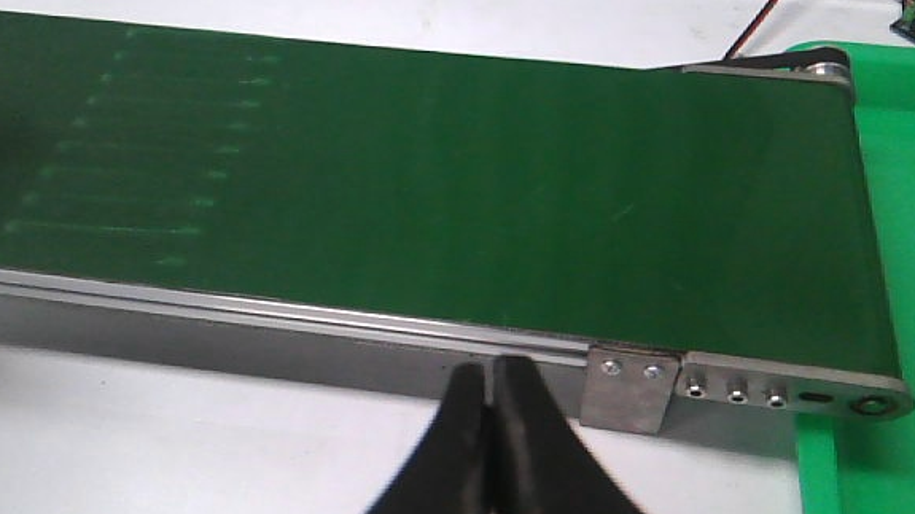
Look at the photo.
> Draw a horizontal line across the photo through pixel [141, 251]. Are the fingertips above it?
no
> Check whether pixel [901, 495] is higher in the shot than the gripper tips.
no
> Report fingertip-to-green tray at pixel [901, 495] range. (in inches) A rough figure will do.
10 in
